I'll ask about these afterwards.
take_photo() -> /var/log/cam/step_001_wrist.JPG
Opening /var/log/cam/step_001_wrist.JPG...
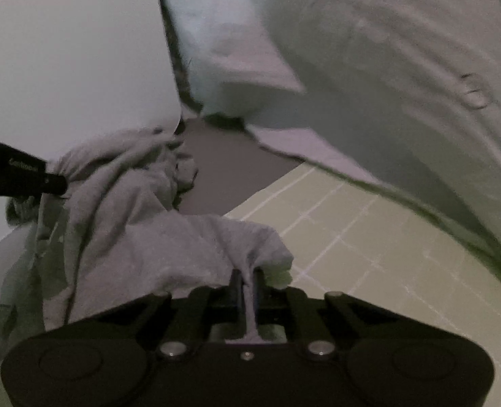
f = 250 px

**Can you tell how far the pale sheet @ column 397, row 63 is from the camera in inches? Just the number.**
5.5

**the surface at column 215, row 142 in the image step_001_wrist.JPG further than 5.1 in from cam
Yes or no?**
yes

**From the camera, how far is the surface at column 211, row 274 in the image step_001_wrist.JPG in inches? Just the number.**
5.7

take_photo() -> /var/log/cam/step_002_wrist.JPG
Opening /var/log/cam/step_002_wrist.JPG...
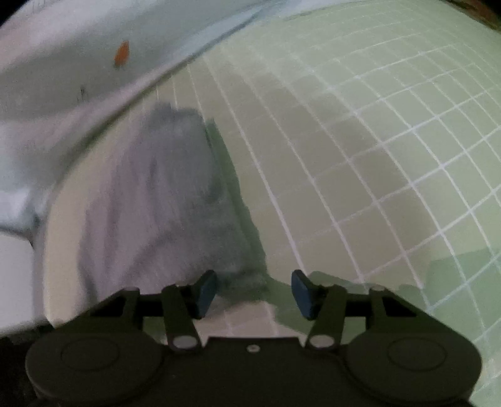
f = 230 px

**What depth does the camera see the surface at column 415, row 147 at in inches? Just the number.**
6.3

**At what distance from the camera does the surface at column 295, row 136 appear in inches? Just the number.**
8.5

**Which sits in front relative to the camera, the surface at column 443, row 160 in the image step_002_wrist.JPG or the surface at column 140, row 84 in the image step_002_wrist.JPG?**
surface at column 443, row 160 in the image step_002_wrist.JPG

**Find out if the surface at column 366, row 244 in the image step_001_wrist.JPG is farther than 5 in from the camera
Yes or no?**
yes

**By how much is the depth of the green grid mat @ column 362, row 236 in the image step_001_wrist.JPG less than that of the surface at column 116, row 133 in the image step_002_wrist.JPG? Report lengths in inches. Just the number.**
8.0

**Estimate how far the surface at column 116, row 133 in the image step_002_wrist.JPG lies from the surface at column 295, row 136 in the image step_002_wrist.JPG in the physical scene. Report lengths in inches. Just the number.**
14.8

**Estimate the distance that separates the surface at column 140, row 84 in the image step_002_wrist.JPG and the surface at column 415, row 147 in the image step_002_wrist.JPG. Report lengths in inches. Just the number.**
18.4

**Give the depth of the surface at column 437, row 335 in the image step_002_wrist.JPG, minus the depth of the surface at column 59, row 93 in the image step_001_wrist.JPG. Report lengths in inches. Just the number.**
-5.8

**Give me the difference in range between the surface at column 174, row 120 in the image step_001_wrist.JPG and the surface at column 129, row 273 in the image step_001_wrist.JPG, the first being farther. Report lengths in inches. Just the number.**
5.9

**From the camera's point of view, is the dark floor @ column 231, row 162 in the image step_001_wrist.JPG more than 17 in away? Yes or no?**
no

